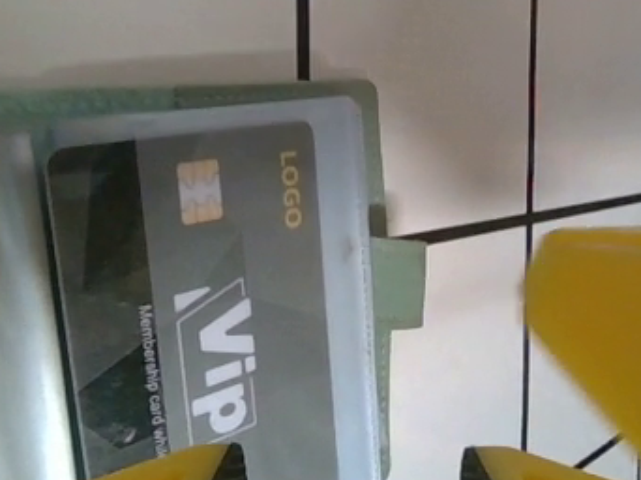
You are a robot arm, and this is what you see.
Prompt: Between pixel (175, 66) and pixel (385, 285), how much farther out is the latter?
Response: roughly 0.031 metres

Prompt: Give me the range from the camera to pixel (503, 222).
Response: roughly 0.230 metres

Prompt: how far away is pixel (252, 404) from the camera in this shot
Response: roughly 0.151 metres

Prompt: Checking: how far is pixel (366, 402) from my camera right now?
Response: roughly 0.171 metres

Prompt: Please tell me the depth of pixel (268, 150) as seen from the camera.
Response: roughly 0.147 metres

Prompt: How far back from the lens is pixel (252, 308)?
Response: roughly 0.148 metres

